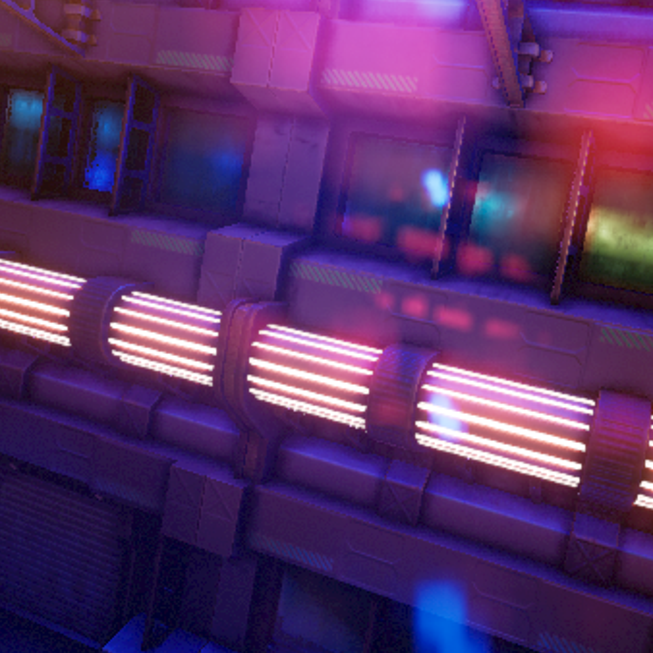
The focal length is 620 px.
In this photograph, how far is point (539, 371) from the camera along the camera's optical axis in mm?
5249

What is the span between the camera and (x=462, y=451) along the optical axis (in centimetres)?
522

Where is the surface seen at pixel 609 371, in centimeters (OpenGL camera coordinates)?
(244, -39, -497)

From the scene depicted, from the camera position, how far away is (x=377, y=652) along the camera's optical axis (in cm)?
671

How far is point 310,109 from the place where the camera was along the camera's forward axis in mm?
6284

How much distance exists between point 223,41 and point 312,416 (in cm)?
398

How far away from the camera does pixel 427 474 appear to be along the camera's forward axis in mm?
6148

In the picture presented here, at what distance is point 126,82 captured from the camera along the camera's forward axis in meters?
7.52

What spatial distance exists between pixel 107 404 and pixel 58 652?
3.22m

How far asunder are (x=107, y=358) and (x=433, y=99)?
4.10 m

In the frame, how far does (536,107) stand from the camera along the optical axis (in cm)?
507

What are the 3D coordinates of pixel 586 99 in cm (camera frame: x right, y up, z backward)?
(223, 195, -487)

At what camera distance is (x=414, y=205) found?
6390 millimetres

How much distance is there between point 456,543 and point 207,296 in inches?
136

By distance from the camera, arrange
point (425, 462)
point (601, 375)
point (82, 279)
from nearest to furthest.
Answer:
point (601, 375)
point (425, 462)
point (82, 279)

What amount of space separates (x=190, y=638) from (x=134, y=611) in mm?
888

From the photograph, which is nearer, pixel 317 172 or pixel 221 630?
pixel 317 172

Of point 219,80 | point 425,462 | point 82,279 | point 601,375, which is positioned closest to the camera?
point 601,375

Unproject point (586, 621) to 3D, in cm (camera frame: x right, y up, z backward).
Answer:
(229, -257, -524)

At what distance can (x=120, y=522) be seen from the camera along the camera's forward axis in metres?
7.81

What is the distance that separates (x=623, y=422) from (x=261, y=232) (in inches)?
158

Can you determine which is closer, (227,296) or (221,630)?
(227,296)
